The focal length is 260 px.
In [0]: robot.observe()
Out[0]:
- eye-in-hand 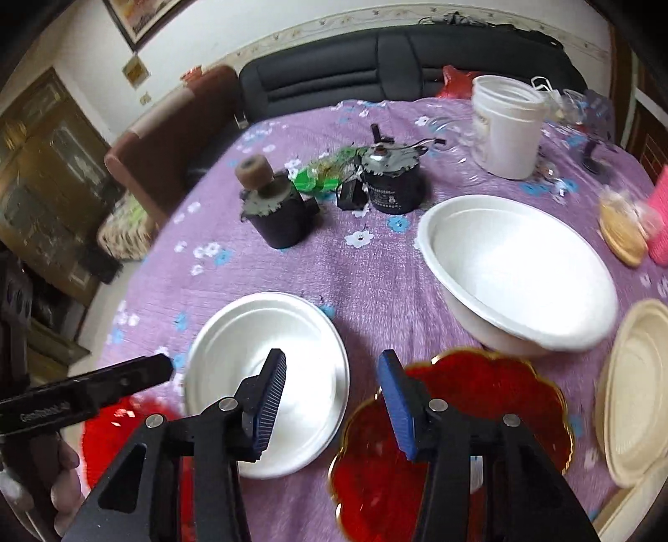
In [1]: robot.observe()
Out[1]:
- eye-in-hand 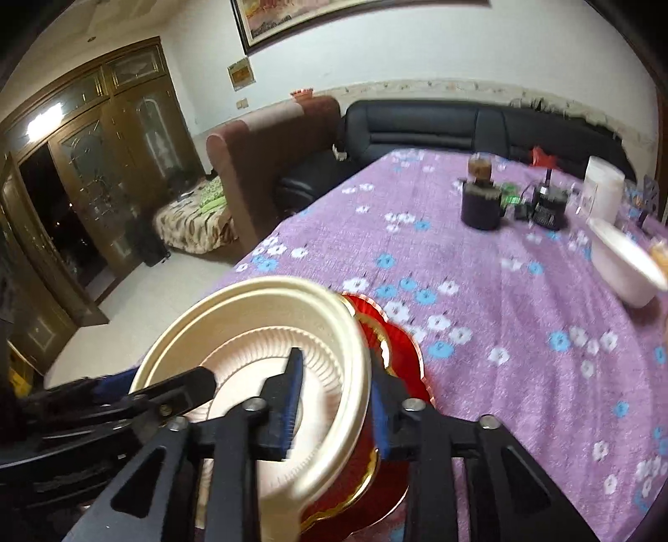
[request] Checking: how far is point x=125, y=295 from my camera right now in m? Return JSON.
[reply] {"result_m": 1.886}
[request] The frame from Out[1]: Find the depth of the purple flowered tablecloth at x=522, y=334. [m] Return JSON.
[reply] {"result_m": 0.177}
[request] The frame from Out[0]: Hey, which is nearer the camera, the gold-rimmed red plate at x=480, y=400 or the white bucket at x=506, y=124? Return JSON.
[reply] {"result": "gold-rimmed red plate"}
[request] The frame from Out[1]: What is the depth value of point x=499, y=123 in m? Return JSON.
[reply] {"result_m": 0.938}
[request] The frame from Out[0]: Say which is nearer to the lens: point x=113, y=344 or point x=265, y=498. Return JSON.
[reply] {"result": "point x=265, y=498"}
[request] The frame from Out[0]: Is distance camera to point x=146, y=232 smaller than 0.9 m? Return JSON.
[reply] {"result": false}
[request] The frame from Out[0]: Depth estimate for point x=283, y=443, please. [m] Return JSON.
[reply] {"result_m": 0.144}
